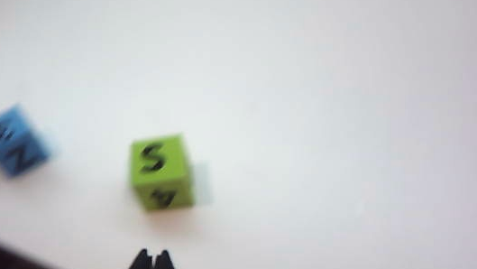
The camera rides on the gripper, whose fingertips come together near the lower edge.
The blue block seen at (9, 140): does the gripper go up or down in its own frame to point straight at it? down
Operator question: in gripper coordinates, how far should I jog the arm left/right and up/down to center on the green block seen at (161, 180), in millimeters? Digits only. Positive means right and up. (-24, -163)
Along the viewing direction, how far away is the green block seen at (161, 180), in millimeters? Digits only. 363
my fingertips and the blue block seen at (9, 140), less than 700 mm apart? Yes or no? Yes.
